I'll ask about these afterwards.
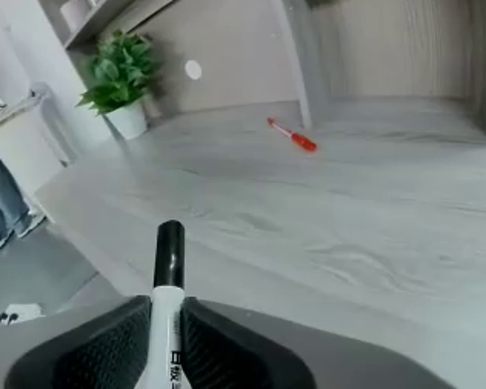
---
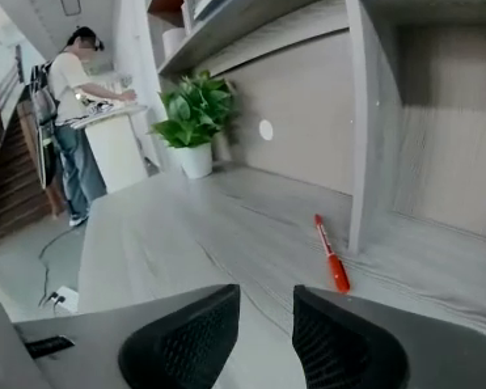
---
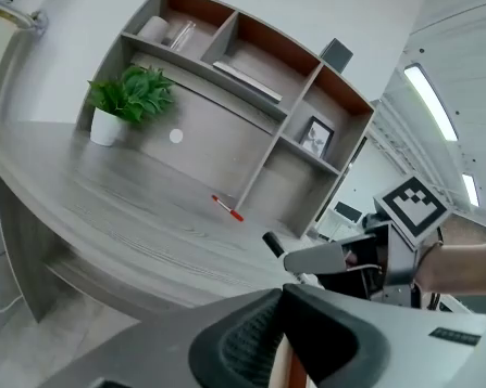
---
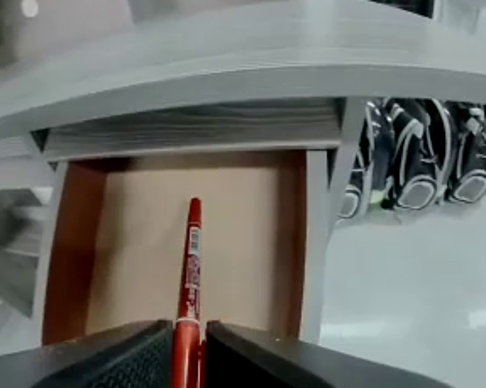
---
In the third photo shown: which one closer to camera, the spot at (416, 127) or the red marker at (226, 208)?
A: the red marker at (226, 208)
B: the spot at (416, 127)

A

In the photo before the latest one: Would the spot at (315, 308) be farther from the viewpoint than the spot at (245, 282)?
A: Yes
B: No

B

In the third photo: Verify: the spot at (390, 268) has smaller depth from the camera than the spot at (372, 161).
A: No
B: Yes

B

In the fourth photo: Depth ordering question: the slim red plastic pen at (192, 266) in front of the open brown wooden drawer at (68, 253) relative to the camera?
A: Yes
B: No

A

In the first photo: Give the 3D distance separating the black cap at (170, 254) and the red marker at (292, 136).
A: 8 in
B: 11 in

B

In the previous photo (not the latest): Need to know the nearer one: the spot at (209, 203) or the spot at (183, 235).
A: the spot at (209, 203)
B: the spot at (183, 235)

B

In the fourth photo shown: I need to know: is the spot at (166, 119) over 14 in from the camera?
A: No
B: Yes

A

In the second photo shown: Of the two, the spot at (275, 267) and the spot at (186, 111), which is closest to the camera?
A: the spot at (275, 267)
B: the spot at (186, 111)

A

